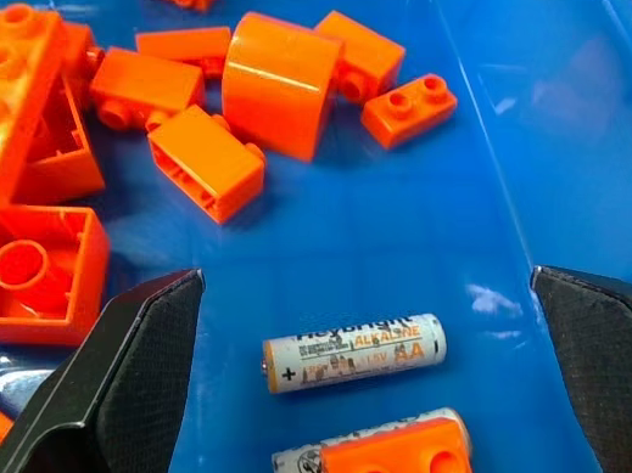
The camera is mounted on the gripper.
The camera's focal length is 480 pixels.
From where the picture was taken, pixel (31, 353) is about 5 inches away.
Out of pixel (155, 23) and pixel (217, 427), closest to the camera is pixel (217, 427).
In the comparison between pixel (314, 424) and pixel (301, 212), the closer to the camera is pixel (314, 424).
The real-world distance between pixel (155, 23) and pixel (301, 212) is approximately 4 inches.
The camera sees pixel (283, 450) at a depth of 5 inches.
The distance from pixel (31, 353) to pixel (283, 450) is 3 inches.
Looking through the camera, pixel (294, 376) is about 5 inches away.
